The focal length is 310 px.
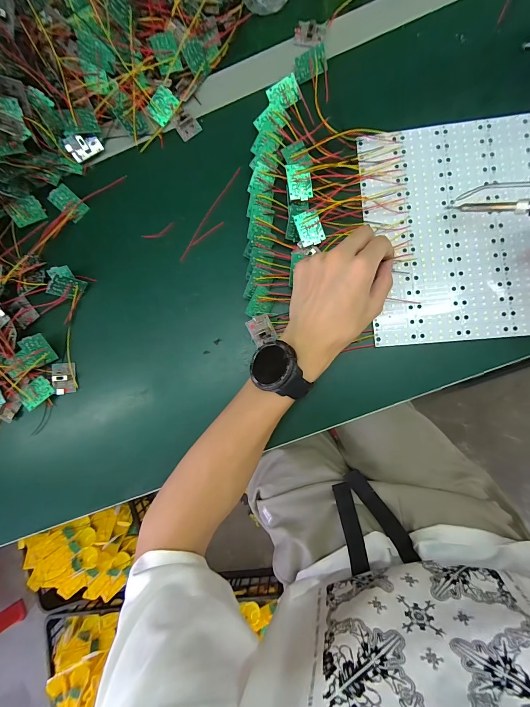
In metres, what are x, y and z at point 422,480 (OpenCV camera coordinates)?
(0.222, 0.179, 0.432)

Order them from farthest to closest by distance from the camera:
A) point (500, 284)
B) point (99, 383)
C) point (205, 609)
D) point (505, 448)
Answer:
point (505, 448) > point (99, 383) > point (500, 284) > point (205, 609)

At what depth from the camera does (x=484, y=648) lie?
0.856 feet

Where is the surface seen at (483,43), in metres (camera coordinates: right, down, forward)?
(0.243, -0.345, 0.341)

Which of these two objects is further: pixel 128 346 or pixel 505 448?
pixel 505 448

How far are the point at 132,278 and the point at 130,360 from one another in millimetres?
99

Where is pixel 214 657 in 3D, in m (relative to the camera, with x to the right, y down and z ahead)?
(-0.041, 0.244, 0.247)

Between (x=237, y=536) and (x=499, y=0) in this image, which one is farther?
(x=237, y=536)

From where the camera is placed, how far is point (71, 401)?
36.7 cm

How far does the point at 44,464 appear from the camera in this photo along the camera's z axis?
0.366 metres

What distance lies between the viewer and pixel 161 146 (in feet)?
1.213

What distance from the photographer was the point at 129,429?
14.25 inches

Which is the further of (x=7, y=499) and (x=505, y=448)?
(x=505, y=448)

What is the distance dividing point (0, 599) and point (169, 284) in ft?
4.799

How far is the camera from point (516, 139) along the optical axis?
1.090 ft

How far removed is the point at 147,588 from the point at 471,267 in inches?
17.25

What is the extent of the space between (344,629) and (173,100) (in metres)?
0.586

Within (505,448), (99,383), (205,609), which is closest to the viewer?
(205,609)

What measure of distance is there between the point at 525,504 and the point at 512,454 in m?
0.159

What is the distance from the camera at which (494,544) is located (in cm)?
41.2

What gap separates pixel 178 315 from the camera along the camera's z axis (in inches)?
14.37

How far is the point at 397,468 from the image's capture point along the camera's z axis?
17.36 inches

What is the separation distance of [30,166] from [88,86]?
0.375 feet
